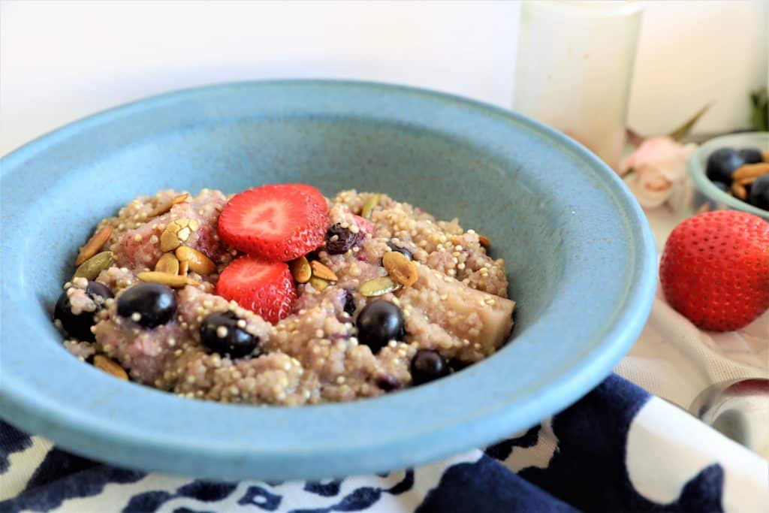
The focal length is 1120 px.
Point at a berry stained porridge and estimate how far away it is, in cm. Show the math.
Position in the image: (284, 295)
Endpoints: (61, 295), (511, 303)
Apparent span = sqrt((511 - 61)^2 + (303 - 295)^2) = 450 px
Real span: about 11.1 cm
Depth = focal length * real span / apparent span = 1120 * 11.1 / 450 = 27.6 cm
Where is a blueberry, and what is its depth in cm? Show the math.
Position in the image: (148, 305)
Endpoints: (118, 303), (175, 305)
Apparent span = sqrt((175 - 118)^2 + (305 - 303)^2) = 57 px
Real span: about 1.4 cm
Depth = focal length * real span / apparent span = 1120 * 1.4 / 57 = 27.5 cm
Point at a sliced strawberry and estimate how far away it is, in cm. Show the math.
Position in the image: (275, 221)
Endpoints: (218, 226), (326, 217)
Apparent span = sqrt((326 - 218)^2 + (226 - 217)^2) = 108 px
Real span: about 2.8 cm
Depth = focal length * real span / apparent span = 1120 * 2.8 / 108 = 29.0 cm
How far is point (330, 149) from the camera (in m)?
0.341
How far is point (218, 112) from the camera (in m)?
0.338
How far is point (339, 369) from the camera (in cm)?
25.6
